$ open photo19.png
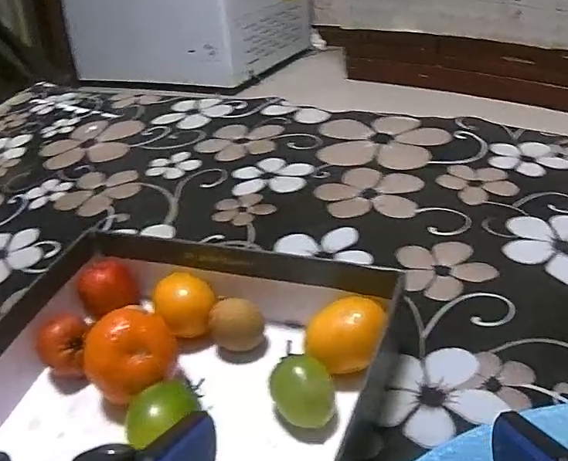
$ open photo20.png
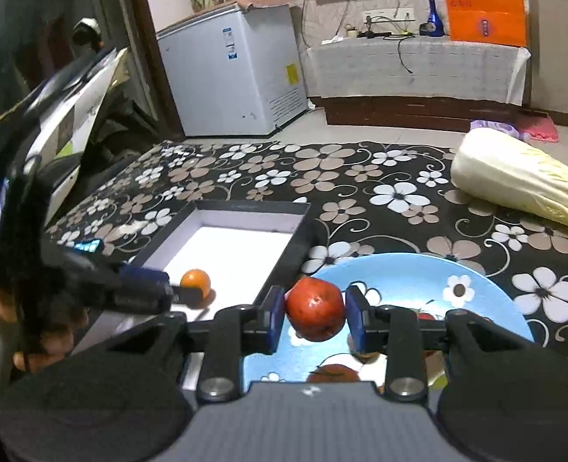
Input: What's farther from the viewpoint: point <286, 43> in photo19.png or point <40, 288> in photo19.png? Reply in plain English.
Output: I'd go with point <286, 43> in photo19.png.
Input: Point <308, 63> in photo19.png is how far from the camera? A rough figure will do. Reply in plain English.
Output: I'd estimate 210 cm.
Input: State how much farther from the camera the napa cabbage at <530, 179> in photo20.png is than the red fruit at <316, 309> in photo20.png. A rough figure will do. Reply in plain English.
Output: By about 14 cm.
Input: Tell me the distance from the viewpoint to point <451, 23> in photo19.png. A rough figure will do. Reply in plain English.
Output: Looks like 160 cm.
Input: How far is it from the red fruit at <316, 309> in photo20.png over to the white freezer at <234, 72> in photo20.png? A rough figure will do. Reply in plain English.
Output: approx 194 cm
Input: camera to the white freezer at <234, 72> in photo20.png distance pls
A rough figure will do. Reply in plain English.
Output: Looks like 178 cm.
